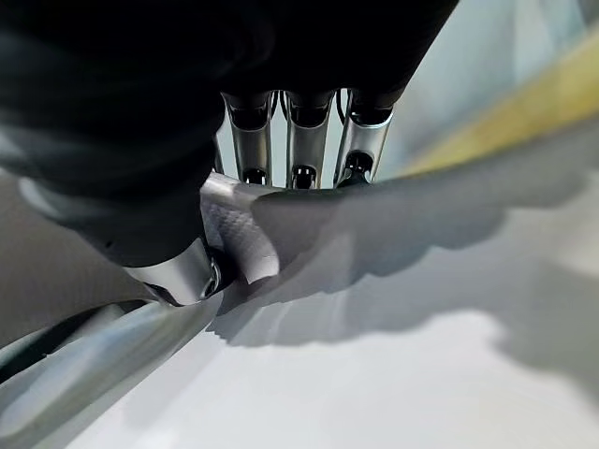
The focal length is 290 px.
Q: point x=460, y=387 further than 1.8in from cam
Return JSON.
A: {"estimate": true}
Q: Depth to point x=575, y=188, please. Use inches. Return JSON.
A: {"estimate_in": 3}
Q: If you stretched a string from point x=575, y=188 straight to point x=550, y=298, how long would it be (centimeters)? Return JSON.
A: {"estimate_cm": 4}
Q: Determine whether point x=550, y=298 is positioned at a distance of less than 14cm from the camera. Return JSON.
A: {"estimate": true}
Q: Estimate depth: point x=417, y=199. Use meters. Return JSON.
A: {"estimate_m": 0.10}
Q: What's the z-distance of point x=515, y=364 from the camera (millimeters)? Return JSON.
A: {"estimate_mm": 65}
